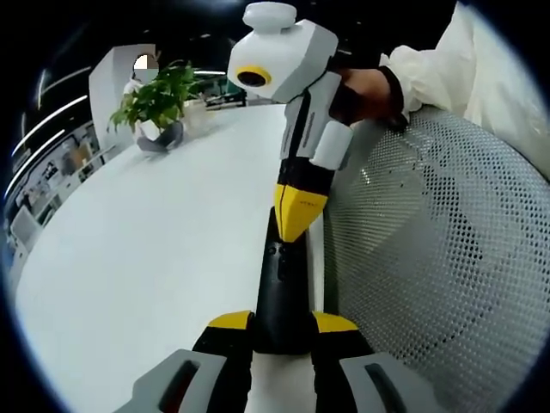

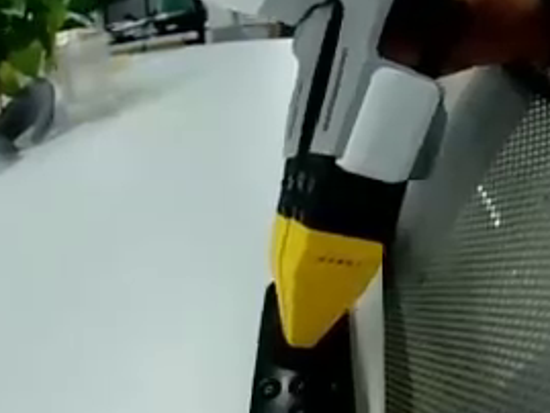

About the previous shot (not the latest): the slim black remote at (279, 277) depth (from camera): 129 mm.
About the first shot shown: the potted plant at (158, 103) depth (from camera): 384 mm.
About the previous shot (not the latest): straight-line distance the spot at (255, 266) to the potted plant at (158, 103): 611 mm.
